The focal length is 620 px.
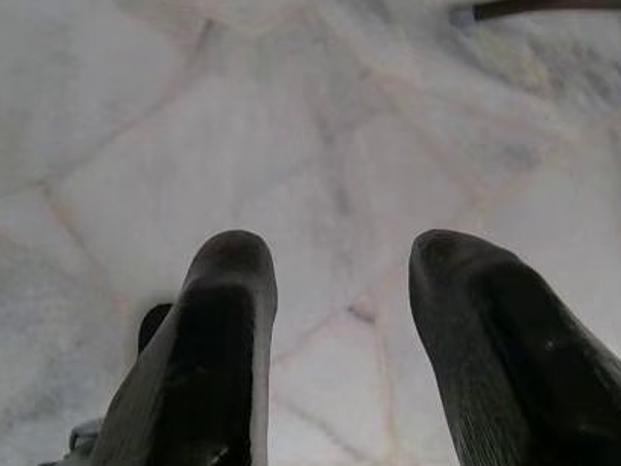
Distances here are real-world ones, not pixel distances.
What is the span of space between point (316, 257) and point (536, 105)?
0.327 meters

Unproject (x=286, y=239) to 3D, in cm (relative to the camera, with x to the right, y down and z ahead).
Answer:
(-2.8, 0.6, 69.2)

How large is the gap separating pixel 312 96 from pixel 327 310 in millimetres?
252

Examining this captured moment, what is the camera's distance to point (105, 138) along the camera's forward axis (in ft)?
2.275

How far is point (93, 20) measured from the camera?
0.715 m

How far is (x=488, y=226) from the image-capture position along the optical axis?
2.326 feet

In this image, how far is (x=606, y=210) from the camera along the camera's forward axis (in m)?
0.730

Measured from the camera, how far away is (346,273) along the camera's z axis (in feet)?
2.268

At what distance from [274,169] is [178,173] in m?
0.111

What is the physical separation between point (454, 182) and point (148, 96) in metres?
0.374

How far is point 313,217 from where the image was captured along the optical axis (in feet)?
2.287

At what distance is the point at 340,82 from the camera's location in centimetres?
72.4

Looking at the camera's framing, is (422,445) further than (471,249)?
Yes

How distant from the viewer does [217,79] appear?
2.340 feet

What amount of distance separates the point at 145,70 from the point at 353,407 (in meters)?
0.457

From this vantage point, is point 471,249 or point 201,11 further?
point 201,11

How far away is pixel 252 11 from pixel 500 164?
0.351 m

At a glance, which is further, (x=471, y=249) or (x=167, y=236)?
(x=167, y=236)

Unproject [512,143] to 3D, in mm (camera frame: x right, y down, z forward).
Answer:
(239, -107, 729)

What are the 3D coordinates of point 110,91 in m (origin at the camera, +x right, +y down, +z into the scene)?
(-0.238, -0.168, 0.702)

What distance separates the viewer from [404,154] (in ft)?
2.347
